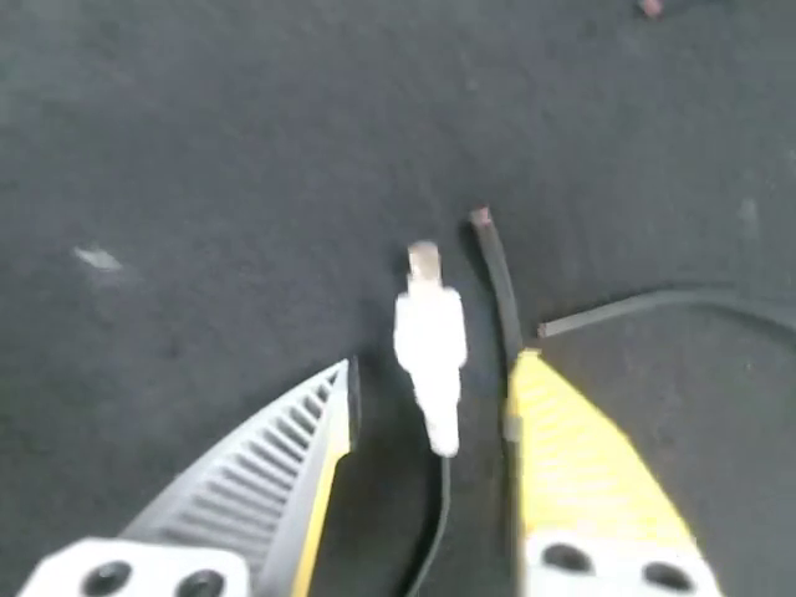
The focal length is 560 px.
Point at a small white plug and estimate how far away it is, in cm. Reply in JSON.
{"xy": [429, 345], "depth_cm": 12.9}
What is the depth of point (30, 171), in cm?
10.5
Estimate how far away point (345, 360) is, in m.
0.14
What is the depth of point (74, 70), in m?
0.10
